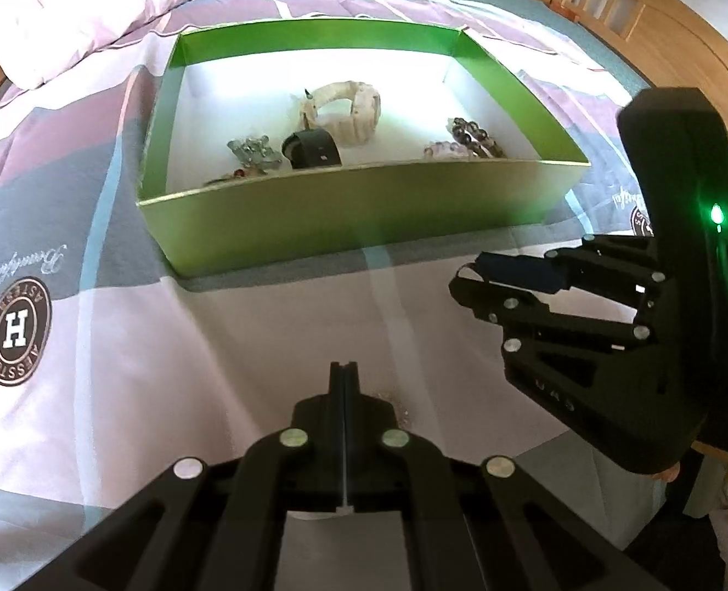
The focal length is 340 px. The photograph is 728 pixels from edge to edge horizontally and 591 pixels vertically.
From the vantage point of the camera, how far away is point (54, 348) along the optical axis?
14.2 centimetres

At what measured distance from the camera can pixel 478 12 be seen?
52.8 cm

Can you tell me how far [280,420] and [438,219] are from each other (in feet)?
0.481

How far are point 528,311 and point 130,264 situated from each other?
0.732 feet

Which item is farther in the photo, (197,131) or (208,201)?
(197,131)

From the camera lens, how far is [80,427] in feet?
0.424

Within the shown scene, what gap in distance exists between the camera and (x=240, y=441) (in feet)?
0.488

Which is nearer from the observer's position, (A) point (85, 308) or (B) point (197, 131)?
(A) point (85, 308)

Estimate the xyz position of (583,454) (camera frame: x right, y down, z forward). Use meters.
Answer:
(0.148, 0.106, 0.172)

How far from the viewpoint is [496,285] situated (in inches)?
6.60

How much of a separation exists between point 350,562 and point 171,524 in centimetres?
12.7

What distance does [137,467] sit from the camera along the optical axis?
0.129 meters

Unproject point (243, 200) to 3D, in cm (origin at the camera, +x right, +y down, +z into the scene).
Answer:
(-5.2, -4.2, 13.8)

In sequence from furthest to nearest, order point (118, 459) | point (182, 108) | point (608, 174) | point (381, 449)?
point (608, 174), point (182, 108), point (118, 459), point (381, 449)

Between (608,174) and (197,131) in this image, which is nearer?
(197,131)

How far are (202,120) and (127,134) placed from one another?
7.1 cm

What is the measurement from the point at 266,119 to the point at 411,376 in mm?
230

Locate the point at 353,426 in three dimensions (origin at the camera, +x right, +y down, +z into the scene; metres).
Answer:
(-0.002, 0.035, 0.086)

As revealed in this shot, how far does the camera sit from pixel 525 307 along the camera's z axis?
13.7 centimetres

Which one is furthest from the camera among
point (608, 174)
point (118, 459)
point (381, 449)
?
point (608, 174)

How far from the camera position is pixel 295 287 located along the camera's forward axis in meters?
0.191

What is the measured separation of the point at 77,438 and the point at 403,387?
191 mm

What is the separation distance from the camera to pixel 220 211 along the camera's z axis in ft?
0.457
